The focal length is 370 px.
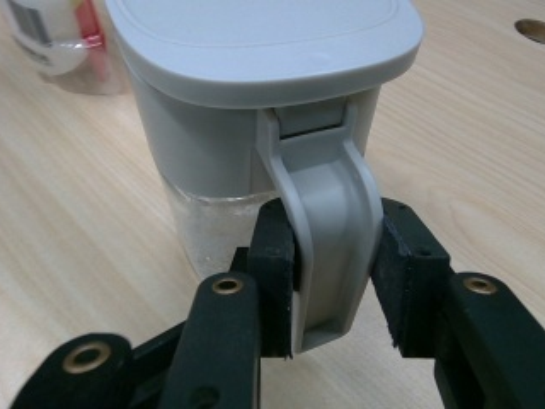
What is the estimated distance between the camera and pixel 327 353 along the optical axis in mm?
151

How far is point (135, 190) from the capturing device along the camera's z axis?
0.201m

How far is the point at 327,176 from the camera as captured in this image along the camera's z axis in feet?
0.294

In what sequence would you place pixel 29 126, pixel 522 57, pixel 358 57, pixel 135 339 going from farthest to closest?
1. pixel 522 57
2. pixel 29 126
3. pixel 135 339
4. pixel 358 57

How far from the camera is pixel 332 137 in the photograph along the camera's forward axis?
0.086 metres

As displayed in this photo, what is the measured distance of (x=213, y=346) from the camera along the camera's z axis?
0.186ft

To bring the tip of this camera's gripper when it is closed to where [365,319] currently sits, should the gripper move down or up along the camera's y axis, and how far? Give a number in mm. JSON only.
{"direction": "down", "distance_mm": 44}

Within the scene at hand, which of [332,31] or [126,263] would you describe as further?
[126,263]

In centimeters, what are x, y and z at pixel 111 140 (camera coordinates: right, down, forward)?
(-9.4, -3.7, 22.4)

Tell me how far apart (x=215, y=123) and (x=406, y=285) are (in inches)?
2.10

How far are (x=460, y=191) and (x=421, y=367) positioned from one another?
106 mm

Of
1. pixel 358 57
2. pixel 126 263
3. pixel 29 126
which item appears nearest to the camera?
pixel 358 57

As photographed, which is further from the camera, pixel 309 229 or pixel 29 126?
pixel 29 126

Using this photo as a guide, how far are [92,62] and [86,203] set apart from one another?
9.0 cm

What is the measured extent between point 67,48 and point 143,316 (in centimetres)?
15.9

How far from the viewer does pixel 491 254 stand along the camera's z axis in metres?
0.181

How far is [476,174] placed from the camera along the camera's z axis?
0.703ft

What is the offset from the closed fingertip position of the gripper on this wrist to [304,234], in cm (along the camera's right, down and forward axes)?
(-1.0, 0.0, -2.8)

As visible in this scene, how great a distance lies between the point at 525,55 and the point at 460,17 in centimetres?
7.3

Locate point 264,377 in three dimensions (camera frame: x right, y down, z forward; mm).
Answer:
(-3, 68, 146)

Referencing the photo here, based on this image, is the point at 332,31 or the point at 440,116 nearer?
the point at 332,31

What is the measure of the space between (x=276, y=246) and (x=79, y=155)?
0.178 metres

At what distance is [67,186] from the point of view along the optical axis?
0.202 metres

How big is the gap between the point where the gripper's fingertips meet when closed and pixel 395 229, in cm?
3.0

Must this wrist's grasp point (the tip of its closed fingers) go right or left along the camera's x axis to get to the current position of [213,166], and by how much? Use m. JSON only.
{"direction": "left", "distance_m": 0.032}

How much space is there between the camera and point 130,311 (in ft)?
0.529

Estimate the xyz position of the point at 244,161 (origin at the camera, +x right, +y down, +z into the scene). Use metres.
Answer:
(-0.007, -0.011, 0.092)
